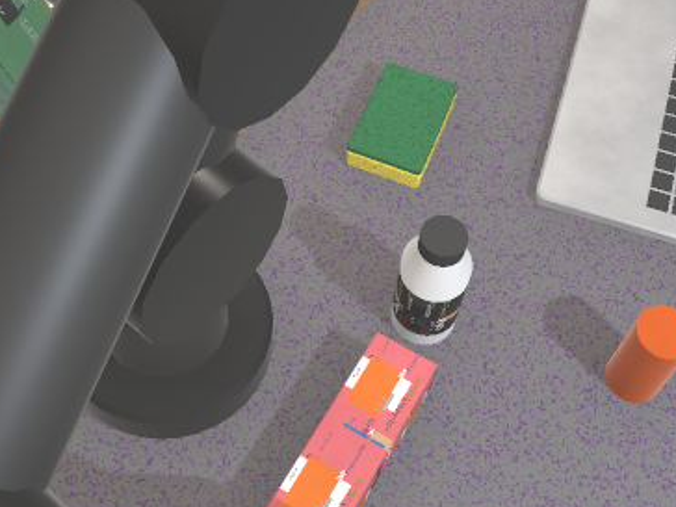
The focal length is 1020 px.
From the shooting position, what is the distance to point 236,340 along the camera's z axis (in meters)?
0.666

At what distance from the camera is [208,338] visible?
0.638 m

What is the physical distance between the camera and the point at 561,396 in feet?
2.282

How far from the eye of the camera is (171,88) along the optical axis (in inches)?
16.00

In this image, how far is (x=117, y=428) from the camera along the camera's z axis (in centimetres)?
66.0
